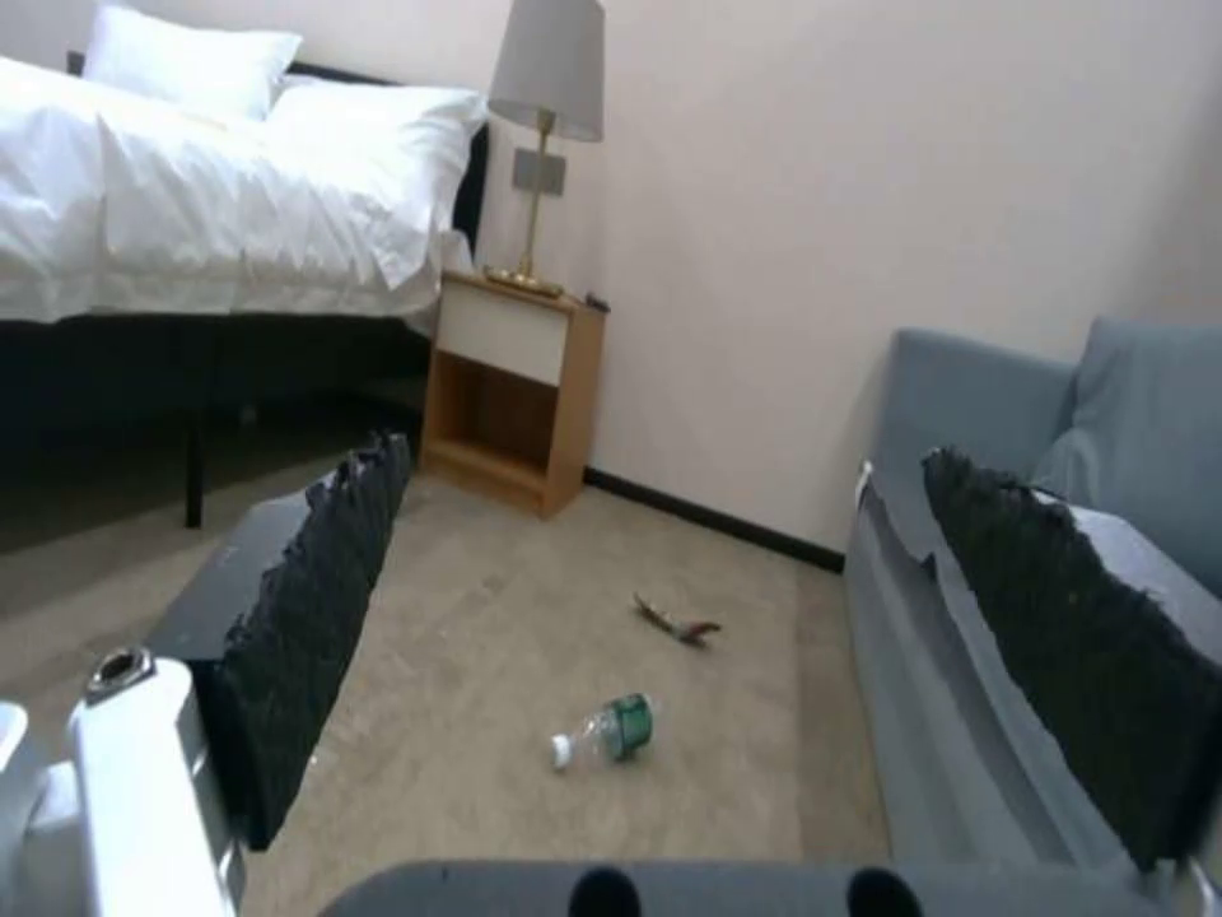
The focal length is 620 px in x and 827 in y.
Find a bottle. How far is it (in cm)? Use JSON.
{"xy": [609, 730], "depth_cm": 89.6}
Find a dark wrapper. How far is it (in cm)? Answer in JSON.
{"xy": [679, 624], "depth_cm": 126.3}
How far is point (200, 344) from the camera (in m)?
1.080
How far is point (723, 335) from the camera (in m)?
1.886
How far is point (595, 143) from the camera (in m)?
1.938
